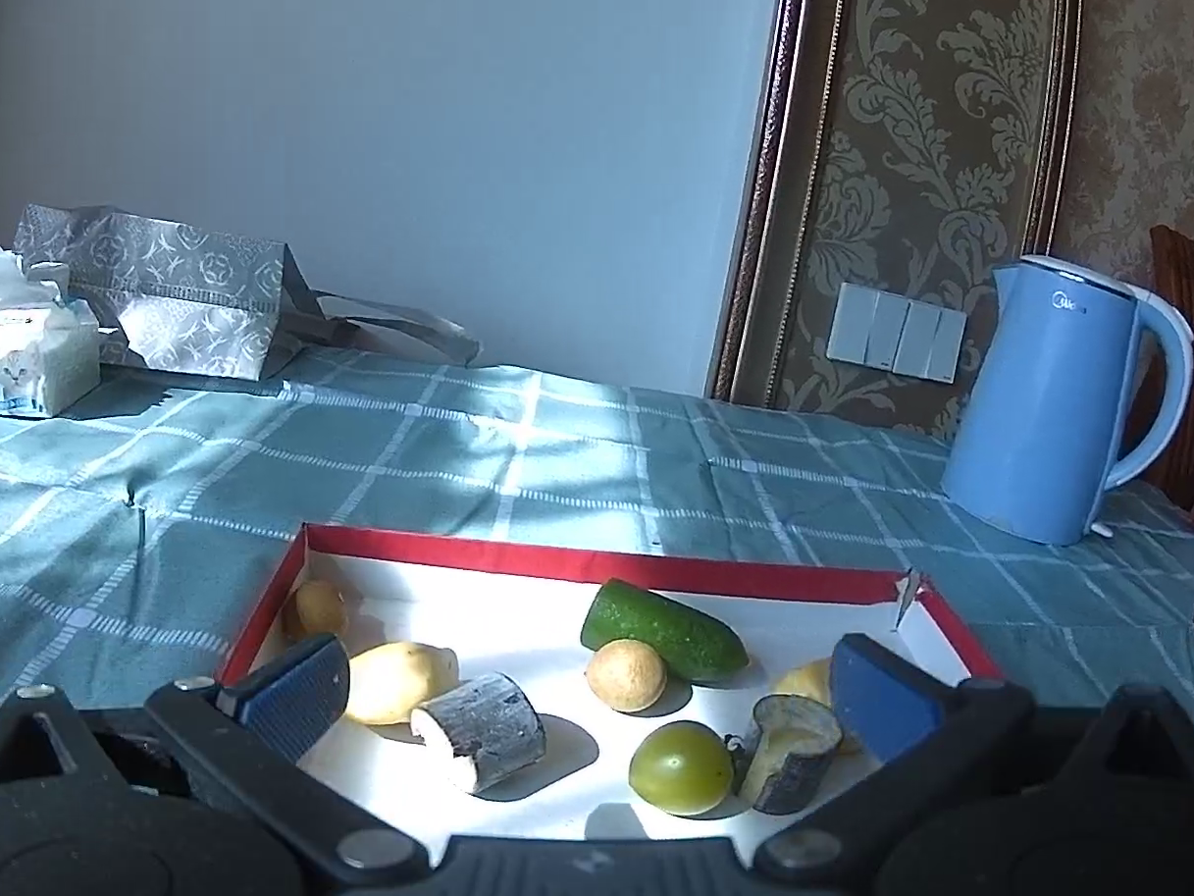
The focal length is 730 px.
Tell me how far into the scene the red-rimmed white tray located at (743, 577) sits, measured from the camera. It's roughly 0.357 metres from the lens.
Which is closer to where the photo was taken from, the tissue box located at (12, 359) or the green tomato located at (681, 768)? It's the green tomato.
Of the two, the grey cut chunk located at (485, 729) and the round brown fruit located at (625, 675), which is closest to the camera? That's the grey cut chunk.
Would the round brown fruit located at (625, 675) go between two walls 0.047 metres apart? yes
